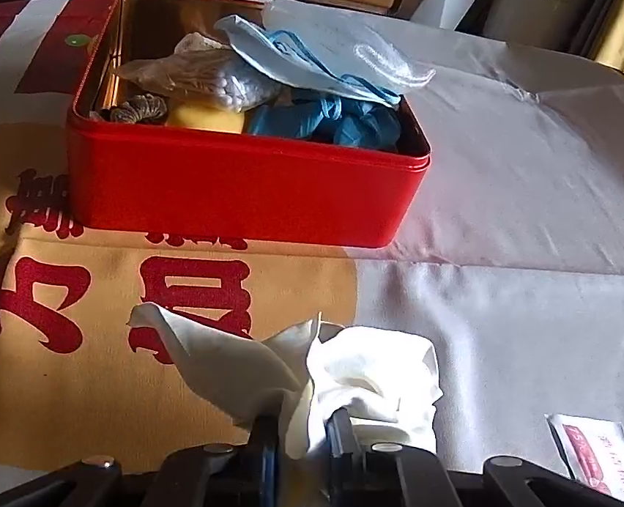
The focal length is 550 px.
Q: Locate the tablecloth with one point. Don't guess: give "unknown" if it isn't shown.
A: column 563, row 330
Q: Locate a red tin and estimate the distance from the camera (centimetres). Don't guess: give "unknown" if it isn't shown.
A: column 248, row 191, 25.9 cm
